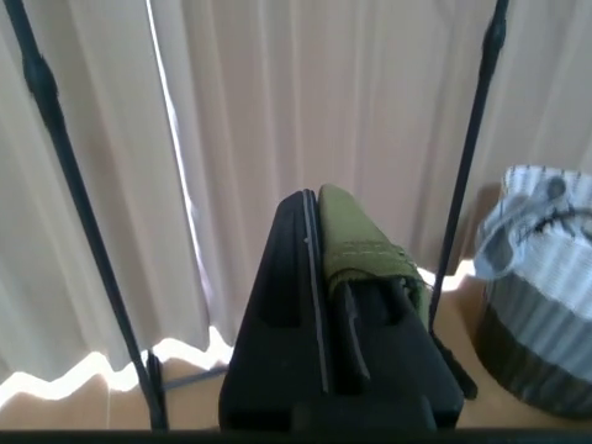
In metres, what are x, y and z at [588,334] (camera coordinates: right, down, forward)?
(0.577, 0.223, 0.803)

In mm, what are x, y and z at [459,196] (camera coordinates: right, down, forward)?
(350, -55, 875)

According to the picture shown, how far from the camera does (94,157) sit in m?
0.76

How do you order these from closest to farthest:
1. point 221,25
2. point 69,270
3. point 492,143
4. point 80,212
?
point 80,212
point 221,25
point 69,270
point 492,143

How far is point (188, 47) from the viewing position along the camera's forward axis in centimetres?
66.1

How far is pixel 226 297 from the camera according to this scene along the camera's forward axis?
1019 millimetres

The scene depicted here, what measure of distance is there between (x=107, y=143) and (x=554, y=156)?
116.9 cm

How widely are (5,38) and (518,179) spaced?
3.673 ft

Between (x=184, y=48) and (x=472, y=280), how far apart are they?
111.7 cm

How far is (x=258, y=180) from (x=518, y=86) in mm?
680

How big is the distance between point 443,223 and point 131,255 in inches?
33.77

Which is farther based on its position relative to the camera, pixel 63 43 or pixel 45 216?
pixel 45 216

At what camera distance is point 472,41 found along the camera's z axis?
2.933 feet

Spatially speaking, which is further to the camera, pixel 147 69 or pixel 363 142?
pixel 363 142

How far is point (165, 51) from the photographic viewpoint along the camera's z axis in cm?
65.7

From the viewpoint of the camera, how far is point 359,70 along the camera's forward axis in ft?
2.65

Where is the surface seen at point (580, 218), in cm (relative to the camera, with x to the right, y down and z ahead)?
(55.3, -0.6, 79.3)

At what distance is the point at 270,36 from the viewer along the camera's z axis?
71.7 cm

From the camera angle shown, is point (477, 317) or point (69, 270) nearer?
point (69, 270)

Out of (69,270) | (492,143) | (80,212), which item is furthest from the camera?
(492,143)

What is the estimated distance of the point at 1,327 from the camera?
0.93 m

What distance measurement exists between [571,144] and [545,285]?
21.61 inches

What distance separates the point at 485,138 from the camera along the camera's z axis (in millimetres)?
1051
